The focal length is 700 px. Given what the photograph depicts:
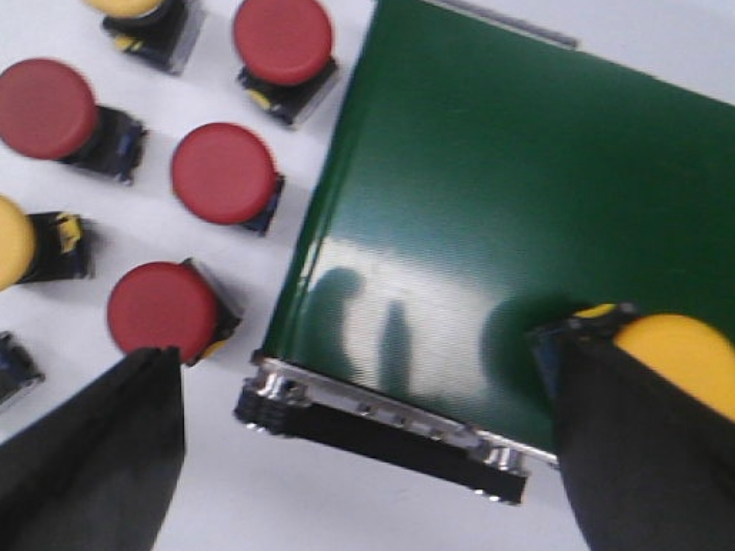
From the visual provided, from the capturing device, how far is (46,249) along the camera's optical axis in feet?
0.93

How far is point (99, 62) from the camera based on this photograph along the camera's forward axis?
0.33 meters

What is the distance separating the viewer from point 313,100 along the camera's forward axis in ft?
1.02

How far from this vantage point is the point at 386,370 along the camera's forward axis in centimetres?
25.9

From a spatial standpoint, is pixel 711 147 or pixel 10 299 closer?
pixel 711 147

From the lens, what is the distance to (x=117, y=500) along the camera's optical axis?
0.298 feet

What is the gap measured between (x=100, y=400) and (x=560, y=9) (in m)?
0.31

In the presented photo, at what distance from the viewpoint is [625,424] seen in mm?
97

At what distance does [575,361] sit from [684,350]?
3.95 inches

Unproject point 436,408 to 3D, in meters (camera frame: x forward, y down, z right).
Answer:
(0.259, 0.048, 0.025)

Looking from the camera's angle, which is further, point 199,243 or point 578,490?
point 199,243

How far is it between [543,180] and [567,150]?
0.01 metres

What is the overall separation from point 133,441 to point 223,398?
0.23m

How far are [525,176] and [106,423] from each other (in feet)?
0.67

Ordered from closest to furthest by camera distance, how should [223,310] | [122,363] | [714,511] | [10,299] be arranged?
[714,511]
[122,363]
[223,310]
[10,299]

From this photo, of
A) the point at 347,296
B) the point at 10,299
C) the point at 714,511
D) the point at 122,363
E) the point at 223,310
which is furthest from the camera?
the point at 10,299

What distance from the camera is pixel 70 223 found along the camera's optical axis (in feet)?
0.94

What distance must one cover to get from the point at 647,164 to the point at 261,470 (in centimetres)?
21.0

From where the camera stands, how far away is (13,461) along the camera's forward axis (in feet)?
0.25

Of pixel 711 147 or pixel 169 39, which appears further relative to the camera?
pixel 169 39

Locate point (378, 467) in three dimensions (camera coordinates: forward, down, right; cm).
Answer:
(32.7, 8.7, 0.5)

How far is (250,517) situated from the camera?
0.32 meters

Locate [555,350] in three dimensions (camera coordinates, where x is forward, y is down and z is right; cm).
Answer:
(12.4, 1.3, 3.3)
